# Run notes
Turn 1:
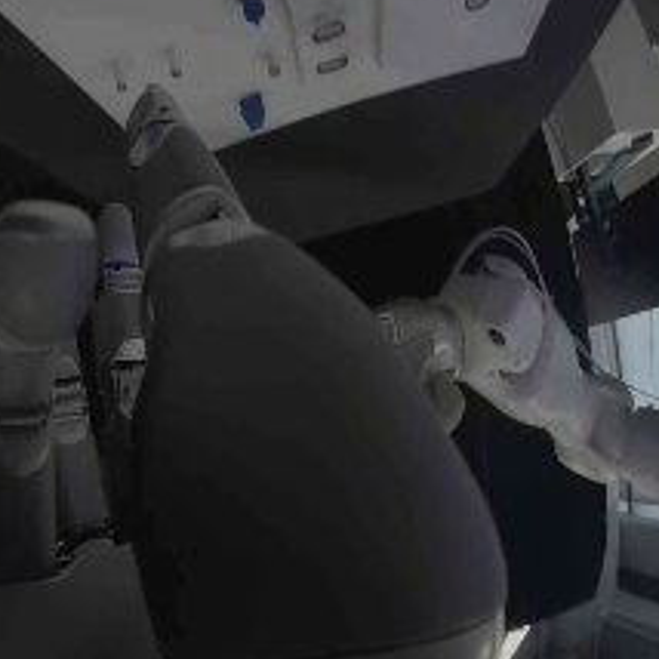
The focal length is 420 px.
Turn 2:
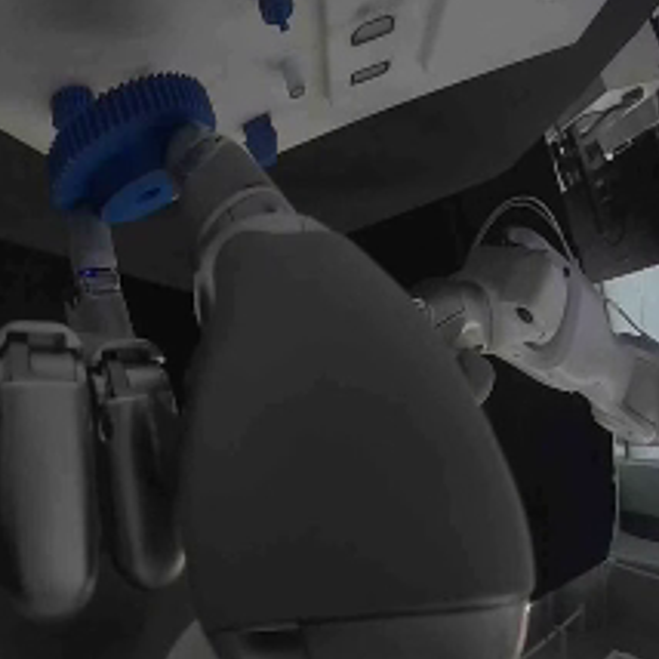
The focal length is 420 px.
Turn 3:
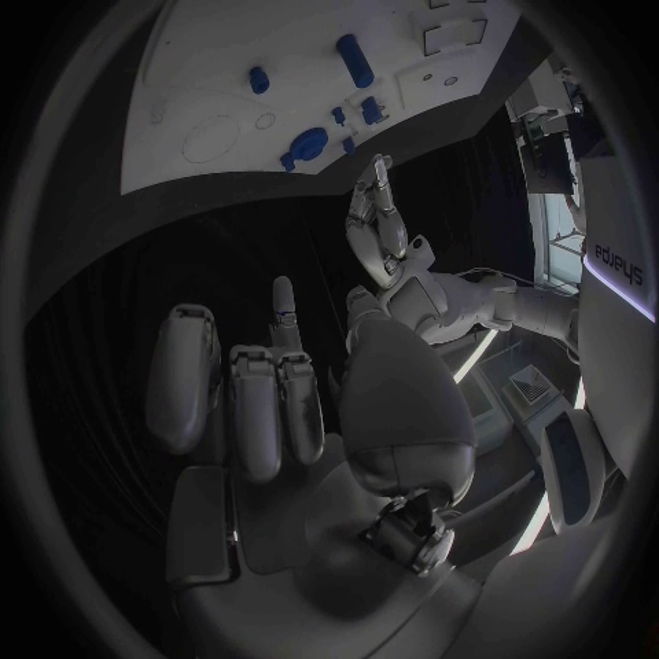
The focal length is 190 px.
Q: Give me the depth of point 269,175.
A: 0.281m
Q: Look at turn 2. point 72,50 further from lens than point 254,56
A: no
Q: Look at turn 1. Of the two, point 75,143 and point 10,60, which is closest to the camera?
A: point 10,60
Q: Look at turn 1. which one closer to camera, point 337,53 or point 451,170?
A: point 337,53
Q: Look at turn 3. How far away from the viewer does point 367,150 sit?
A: 0.358m
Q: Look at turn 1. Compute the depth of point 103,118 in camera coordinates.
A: 0.285m
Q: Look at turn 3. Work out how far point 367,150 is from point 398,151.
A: 0.161m
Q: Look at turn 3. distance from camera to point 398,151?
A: 0.429m
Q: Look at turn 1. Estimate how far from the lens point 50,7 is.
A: 0.169m
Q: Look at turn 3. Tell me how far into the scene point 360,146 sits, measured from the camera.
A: 0.324m
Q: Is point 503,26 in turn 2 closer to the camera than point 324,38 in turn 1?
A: yes
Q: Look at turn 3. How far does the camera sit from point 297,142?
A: 0.208m
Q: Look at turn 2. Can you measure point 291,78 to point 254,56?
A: 0.022m
